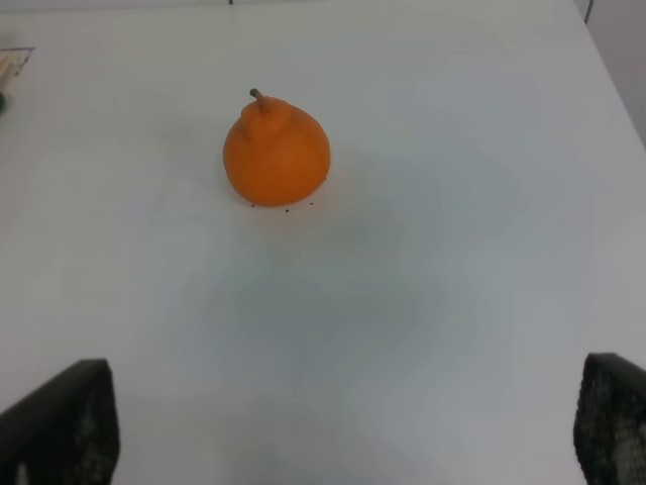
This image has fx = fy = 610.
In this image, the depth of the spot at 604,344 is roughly 0.406 m.
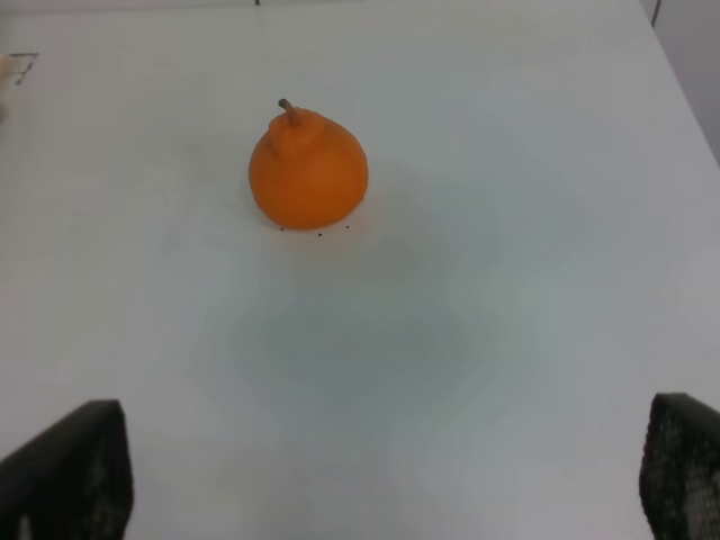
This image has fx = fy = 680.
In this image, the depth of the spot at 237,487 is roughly 0.371 m.
